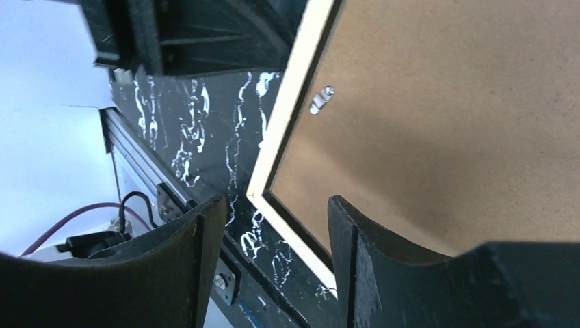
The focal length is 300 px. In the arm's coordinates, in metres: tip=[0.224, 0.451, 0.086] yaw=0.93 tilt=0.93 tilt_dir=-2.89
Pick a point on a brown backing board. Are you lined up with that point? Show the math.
Brown backing board: at (440, 140)
Spot straight below the gripper: (342, 173)
Error right in the image ~ 0.055 m
Error up in the image ~ 0.031 m
Image right, in the arm's axes = (cos(yaw), sin(yaw)) = (cos(0.93), sin(0.93)) = (0.598, 0.802)
Image up, in the arm's axes = (-sin(yaw), cos(yaw)) = (-0.802, 0.598)
Move = error right * image right + error up * image up = 0.055 * (0.598, 0.802) + 0.031 * (-0.802, 0.598) = (0.008, 0.063) m
Goal = tip + move = (0.224, 0.451) + (0.008, 0.063) = (0.232, 0.514) m
Distance to move = sqrt(0.008**2 + 0.063**2) = 0.064 m
Lined up (within 0.02 m)? 0.064 >= 0.02, so no
